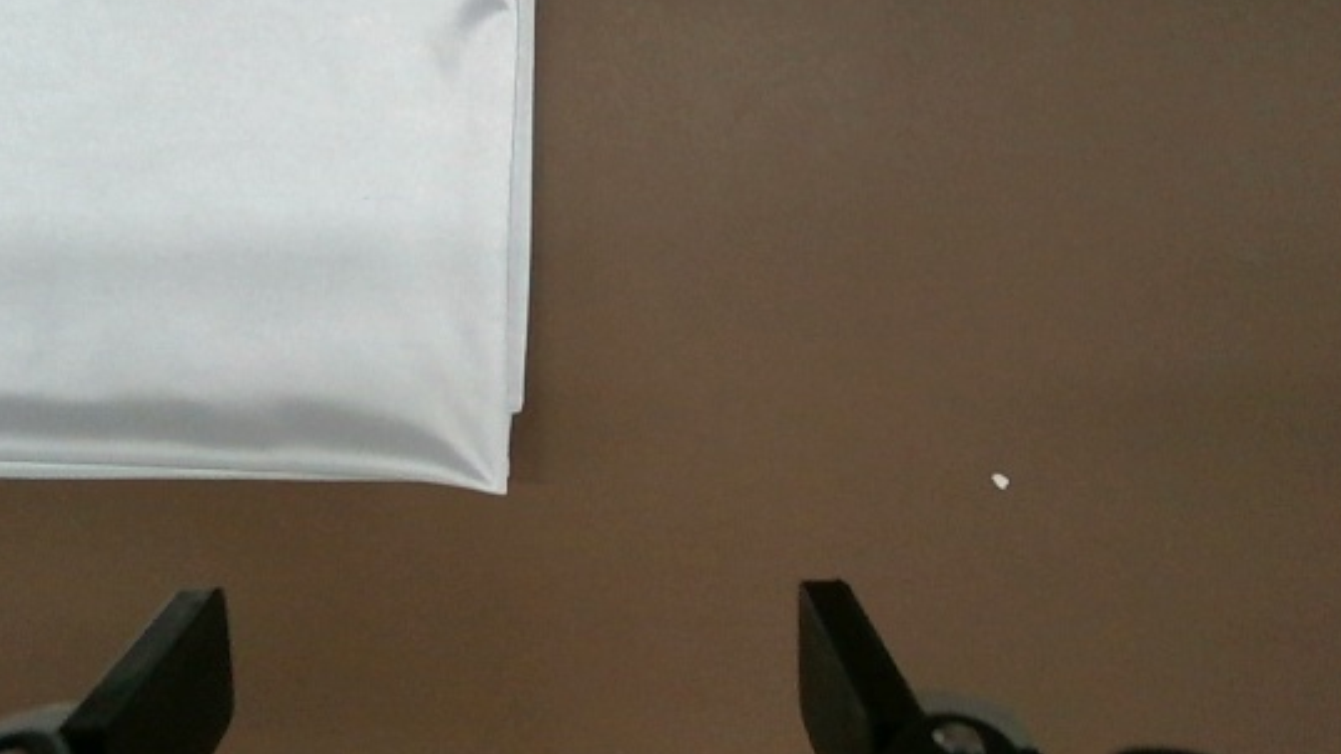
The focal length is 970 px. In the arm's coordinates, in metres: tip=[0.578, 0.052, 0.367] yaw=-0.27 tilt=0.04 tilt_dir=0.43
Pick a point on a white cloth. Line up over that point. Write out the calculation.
White cloth: pixel (156, 96)
Where the gripper would land: (531, 295)
Error right in the picture ≈ -0.196 m
Error up in the picture ≈ 0.110 m
Picture right, in the arm's axes = (cos(yaw), sin(yaw)) = (cos(-0.27), sin(-0.27)) = (0.964, -0.267)
Picture up, in the arm's axes = (-sin(yaw), cos(yaw)) = (0.267, 0.964)
Move = error right · picture right + error up · picture up = -0.196 · (0.964, -0.267) + 0.110 · (0.267, 0.964) = (-0.160, 0.158) m
New position = tip + move = (0.578, 0.052) + (-0.160, 0.158) = (0.418, 0.210) m
Distance to move = √((-0.160)² + 0.158²) = 0.225 m
Lined up before moving (within 0.02 m)? 0.225 ≥ 0.02, so no
